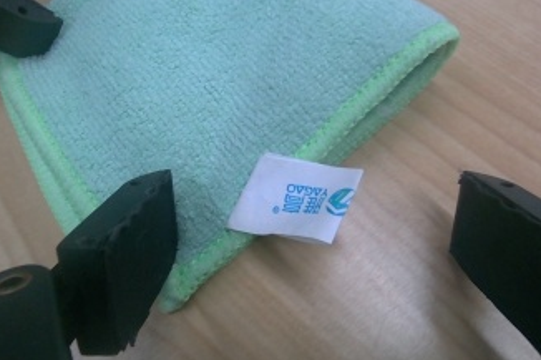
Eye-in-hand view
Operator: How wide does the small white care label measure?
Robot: approximately 0.026 meters
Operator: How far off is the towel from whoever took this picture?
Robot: approximately 0.104 meters
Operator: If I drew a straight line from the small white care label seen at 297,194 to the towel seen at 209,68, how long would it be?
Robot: approximately 0.046 meters
